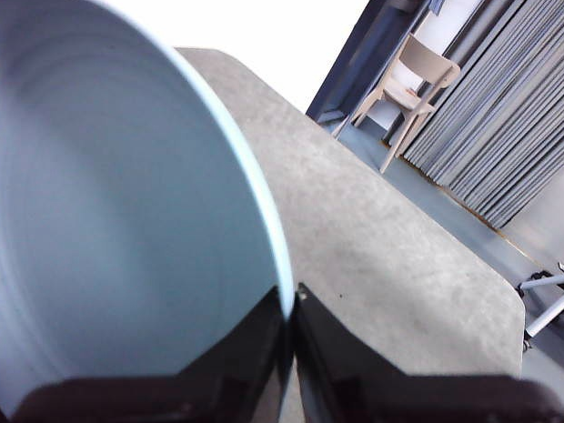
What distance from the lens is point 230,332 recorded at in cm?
9.7

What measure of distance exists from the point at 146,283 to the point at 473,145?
10.828 ft

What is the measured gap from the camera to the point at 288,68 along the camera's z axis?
4.030 ft

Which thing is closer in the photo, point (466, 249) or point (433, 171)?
point (466, 249)

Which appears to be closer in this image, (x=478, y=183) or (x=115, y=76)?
(x=115, y=76)

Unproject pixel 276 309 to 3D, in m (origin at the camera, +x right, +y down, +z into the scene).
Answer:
(-0.002, 0.026, 0.110)

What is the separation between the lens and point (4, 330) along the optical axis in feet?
0.633

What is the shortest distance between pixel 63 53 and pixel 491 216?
343.8 cm

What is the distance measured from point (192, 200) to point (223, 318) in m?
0.045

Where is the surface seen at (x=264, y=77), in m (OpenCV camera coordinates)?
(-0.049, -0.369, 1.142)

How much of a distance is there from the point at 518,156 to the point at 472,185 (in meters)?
0.368

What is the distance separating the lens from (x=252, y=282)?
0.456ft

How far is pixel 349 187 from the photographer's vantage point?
72.2 centimetres

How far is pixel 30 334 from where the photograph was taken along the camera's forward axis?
193 mm

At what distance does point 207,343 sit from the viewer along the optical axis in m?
0.158

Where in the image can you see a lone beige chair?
(412, 81)

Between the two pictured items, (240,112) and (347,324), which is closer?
(347,324)

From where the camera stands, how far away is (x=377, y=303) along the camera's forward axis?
0.523m
